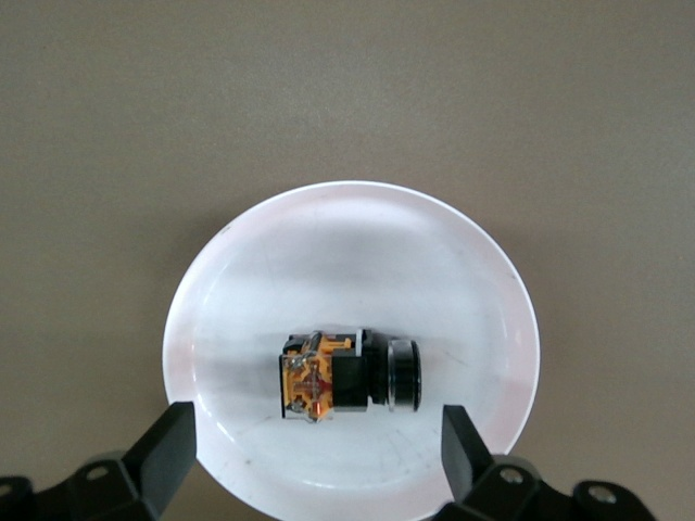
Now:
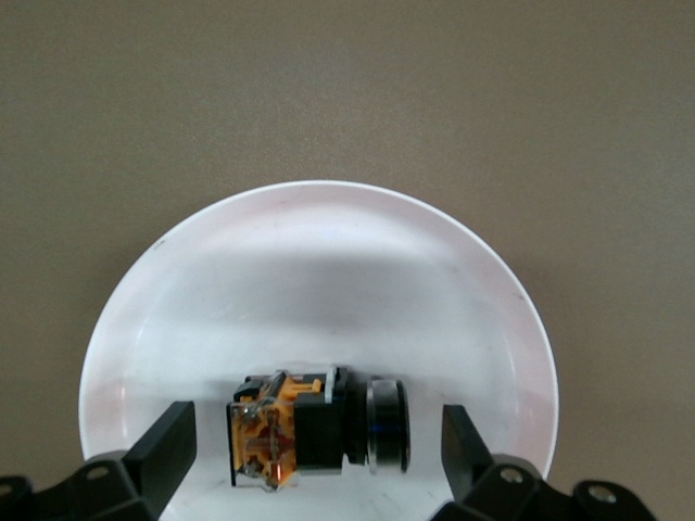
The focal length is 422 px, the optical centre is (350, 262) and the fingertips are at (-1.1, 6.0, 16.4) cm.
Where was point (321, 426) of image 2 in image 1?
[352, 374]
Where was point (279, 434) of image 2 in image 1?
[319, 379]
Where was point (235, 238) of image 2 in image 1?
[282, 223]
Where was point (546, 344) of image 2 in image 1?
[532, 316]
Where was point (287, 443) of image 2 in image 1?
[325, 386]
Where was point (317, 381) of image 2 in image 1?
[348, 340]
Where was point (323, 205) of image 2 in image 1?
[355, 199]
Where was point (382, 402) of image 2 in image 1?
[400, 357]
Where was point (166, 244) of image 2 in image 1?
[230, 230]
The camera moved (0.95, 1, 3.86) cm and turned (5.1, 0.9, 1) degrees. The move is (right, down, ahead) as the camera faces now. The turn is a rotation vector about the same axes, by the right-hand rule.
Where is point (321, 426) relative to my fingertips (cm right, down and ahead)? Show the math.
Match in image 1: (352, 374)
Lens distortion: small
Without the rotation = (352, 374) rotated by (-5.1, -0.9, -1) degrees = (348, 415)
Parallax in x = 348 - 321 = 27 px
Pixels from centre = 348 - 350 = -2 px
Depth = (focal length * move right - pixels from centre * move ahead) / parallax = (422 * 0.95 - (-2) * 3.86) / 27 = (400.9 - (-7.72)) / 27 = 408.62 / 27 = 15.1 cm
Right of the camera = (x - centre x) * depth / focal length = (321 - 350) * 15.1 / 422 = -1.0 cm
Down from the camera = (y - centre y) * depth / focal length = (426 - 262) * 15.1 / 422 = 5.9 cm
From the fingertips = (right, down, depth) - fingertips = (-1.0, 5.9, 15.1) - (-1.1, 6.0, 16.4) = (0.1, -0.1, -1.3) cm
Between the fingers? yes
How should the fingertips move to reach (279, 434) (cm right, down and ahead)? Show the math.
Match in image 1: (319, 379)
Lens distortion: small
Without the rotation = (319, 379) rotated by (-5.1, -0.9, -1) degrees = (314, 421)
Parallax in x = 314 - 279 = 35 px
Pixels from centre = 314 - 350 = -36 px
Depth = (focal length * move right - pixels from centre * move ahead) / parallax = (422 * 0.95 - (-36) * 3.86) / 35 = (400.9 - (-138.96)) / 35 = 539.86 / 35 = 15.4 cm
Right of the camera = (x - centre x) * depth / focal length = (279 - 350) * 15.4 / 422 = -2.6 cm
Down from the camera = (y - centre y) * depth / focal length = (434 - 262) * 15.4 / 422 = 6.3 cm
From the fingertips = (right, down, depth) - fingertips = (-2.6, 6.3, 15.4) - (-1.1, 6.0, 16.4) = (-1.5, 0.3, -1.0) cm
Between the fingers? yes
